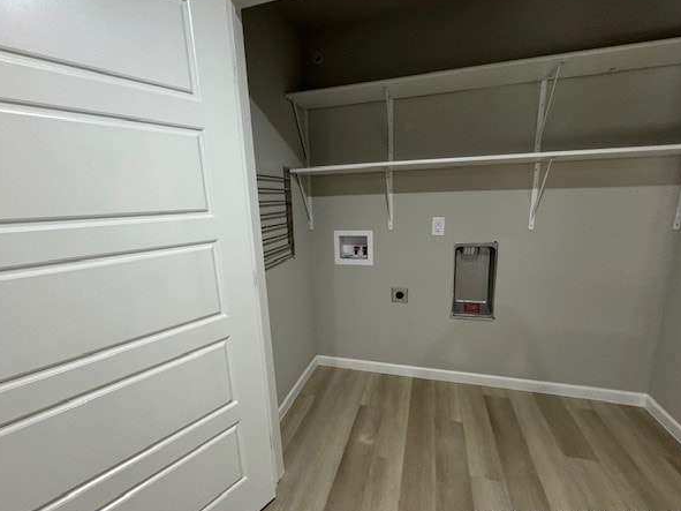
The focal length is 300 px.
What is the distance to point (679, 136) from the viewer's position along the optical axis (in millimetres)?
1559

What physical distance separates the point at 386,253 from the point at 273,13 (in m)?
1.61

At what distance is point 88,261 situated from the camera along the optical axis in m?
0.79

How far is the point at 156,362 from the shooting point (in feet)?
3.07

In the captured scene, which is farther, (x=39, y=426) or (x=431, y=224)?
(x=431, y=224)

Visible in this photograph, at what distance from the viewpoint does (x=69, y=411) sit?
2.52 feet

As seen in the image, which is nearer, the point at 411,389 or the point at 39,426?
the point at 39,426

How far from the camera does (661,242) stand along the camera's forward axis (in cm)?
166

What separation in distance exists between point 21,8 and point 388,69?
1.77 metres

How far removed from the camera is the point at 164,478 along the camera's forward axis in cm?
98

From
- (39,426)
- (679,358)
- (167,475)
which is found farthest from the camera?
(679,358)

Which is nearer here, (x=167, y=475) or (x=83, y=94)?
(x=83, y=94)

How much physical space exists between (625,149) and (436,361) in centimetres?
165

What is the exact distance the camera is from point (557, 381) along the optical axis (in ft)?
6.42

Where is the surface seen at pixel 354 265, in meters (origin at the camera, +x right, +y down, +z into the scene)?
(0.11, 0.08, 2.25)

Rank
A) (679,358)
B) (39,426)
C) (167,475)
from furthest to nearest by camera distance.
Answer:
(679,358), (167,475), (39,426)

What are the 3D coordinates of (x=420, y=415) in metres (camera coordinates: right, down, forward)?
(0.51, 1.02, 1.85)

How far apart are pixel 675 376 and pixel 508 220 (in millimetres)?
1215

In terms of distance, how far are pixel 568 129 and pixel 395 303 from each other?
1502 mm

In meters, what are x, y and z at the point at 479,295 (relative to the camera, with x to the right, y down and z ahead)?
(0.99, 0.29, 2.07)

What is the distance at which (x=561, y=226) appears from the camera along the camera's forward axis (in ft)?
5.88

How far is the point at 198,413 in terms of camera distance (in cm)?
106

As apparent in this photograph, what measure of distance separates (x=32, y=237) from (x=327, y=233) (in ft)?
5.49
